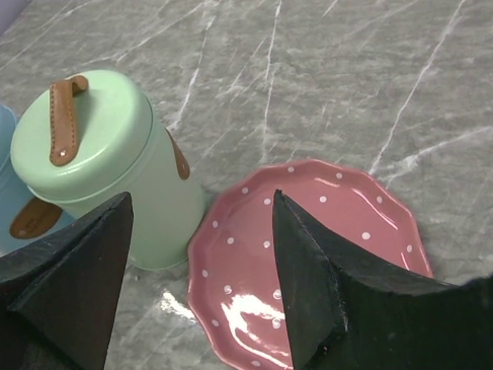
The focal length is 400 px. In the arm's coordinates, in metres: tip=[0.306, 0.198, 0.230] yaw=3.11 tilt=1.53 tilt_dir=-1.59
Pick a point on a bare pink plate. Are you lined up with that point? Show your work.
Bare pink plate: at (234, 293)
Where the gripper would land if lowered straight down: (295, 336)
Gap right in the image ≈ -0.047 m
Gap up in the image ≈ 0.037 m
Image right, in the arm's axes = (cos(yaw), sin(yaw)) = (cos(3.11), sin(3.11)) = (-1.000, 0.032)
Image up, in the arm's axes = (-sin(yaw), cos(yaw)) = (-0.032, -1.000)
Move = gap right × image right + gap up × image up = -0.047 × (-1.000, 0.032) + 0.037 × (-0.032, -1.000) = (0.046, -0.039) m
Target = tip + move = (0.306, 0.198) + (0.046, -0.039) = (0.352, 0.159) m
Length of the move = √(0.046² + (-0.039)²) = 0.060 m
Lined up (within 0.02 m)? 0.060 ≥ 0.02, so no
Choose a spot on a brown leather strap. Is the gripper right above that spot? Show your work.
Brown leather strap: at (63, 90)
Where the gripper would land if lowered straight down: (295, 336)
Gap right in the image ≈ -0.116 m
Gap up in the image ≈ 0.125 m
Image right, in the arm's axes = (cos(yaw), sin(yaw)) = (cos(3.11), sin(3.11)) = (-1.000, 0.032)
Image up, in the arm's axes = (-sin(yaw), cos(yaw)) = (-0.032, -1.000)
Move = gap right × image right + gap up × image up = -0.116 × (-1.000, 0.032) + 0.125 × (-0.032, -1.000) = (0.112, -0.129) m
Target = tip + move = (0.306, 0.198) + (0.112, -0.129) = (0.418, 0.069) m
Length of the move = √(0.112² + (-0.129)²) = 0.171 m
Lined up (within 0.02 m)? 0.171 ≥ 0.02, so no
